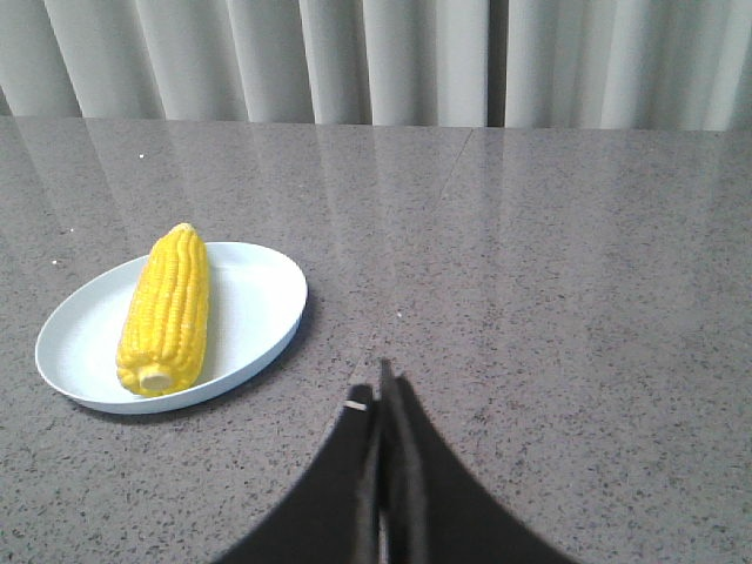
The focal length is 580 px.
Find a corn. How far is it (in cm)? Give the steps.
Position in the image: (167, 306)
Endpoints: (132, 300), (207, 322)
Apparent size = sqrt((207 - 132)^2 + (322 - 300)^2) = 78 px
Actual size ≈ 5.2 cm
Depth = focal length * actual size / apparent size = 580 * 5.2 / 78 = 38.7 cm
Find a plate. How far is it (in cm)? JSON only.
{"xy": [253, 294], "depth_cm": 45.2}
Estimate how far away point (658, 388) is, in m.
0.340
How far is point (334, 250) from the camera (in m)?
0.507
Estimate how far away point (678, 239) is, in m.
0.476
